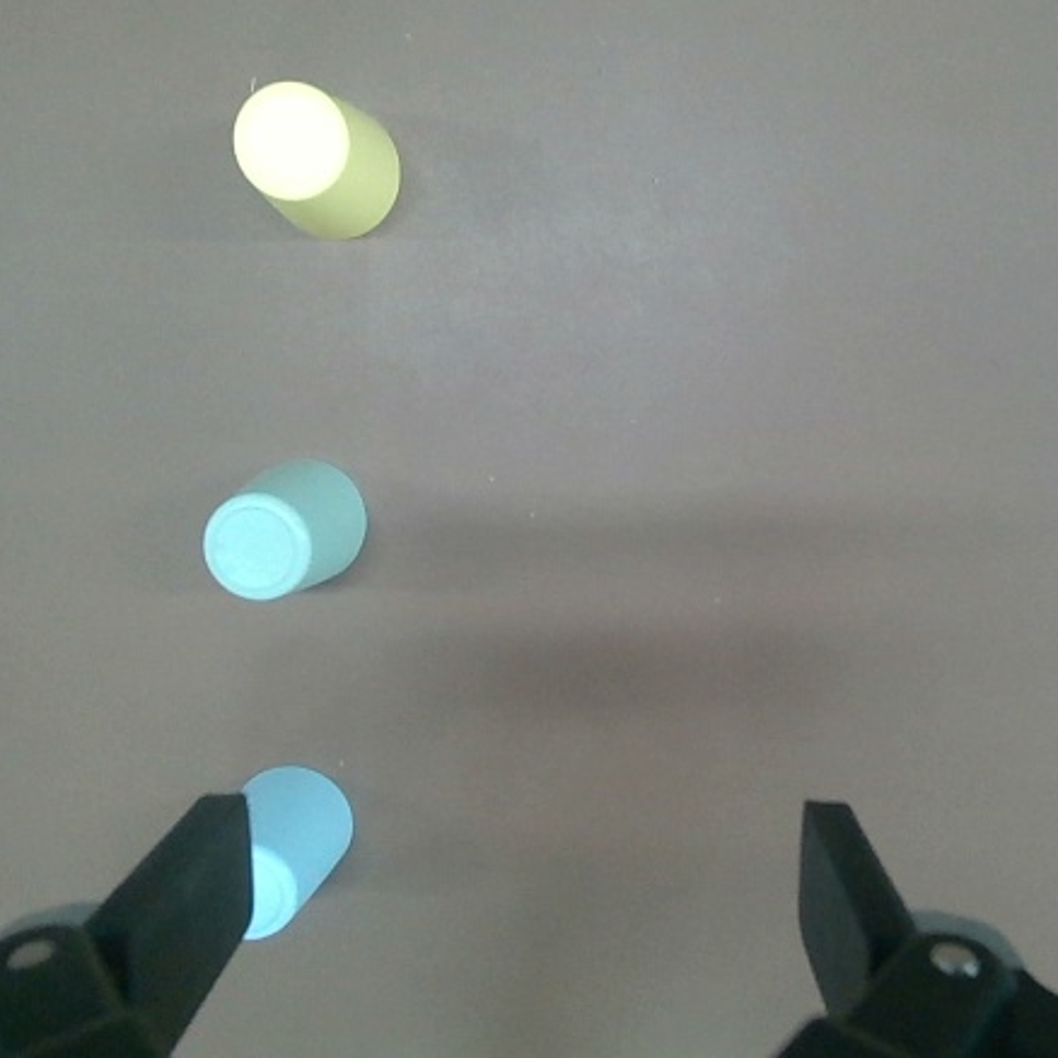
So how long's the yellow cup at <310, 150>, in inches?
3.9in

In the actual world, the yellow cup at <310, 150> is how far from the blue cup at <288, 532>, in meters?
0.190m

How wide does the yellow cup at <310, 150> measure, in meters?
0.063m

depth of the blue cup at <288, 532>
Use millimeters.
478mm

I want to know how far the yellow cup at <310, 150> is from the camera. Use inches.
17.9in

